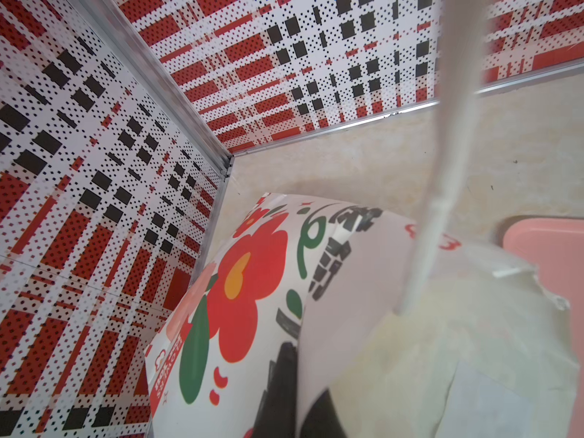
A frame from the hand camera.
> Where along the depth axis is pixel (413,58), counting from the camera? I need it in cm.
40.8
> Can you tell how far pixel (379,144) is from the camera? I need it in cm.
41.5
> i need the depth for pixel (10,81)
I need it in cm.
27.6
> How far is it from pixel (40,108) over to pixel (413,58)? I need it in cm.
53.5
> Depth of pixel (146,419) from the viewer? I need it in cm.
37.1
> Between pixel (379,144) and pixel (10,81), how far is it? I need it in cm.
48.3
